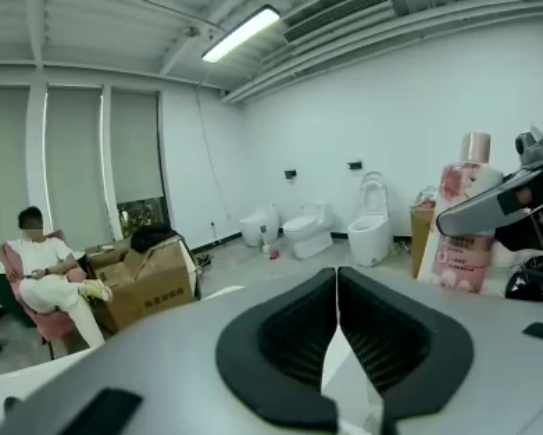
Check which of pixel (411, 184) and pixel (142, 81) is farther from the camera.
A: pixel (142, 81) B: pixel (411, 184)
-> A
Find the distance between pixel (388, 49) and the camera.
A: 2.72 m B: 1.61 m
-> B
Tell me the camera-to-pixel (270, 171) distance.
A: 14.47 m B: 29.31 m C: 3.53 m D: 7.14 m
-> C
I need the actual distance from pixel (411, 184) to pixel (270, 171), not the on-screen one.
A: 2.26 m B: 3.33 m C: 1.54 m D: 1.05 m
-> A
